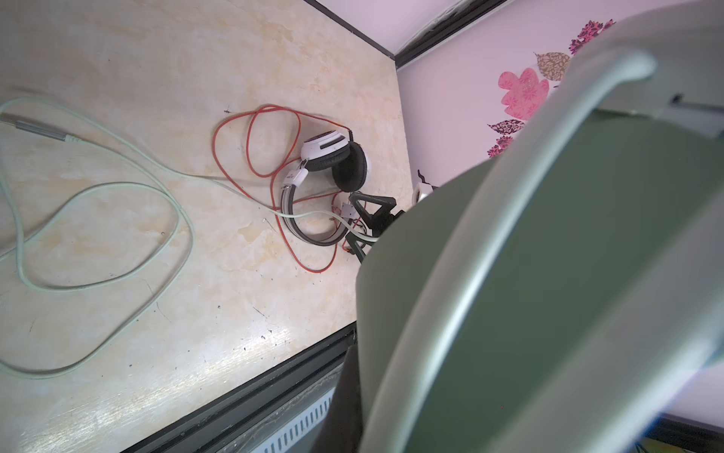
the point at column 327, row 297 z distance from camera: 0.532 m
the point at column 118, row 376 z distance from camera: 0.296 m
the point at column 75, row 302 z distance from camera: 0.278 m
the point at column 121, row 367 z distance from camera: 0.298 m
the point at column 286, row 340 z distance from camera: 0.454 m
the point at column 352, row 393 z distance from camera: 0.068 m
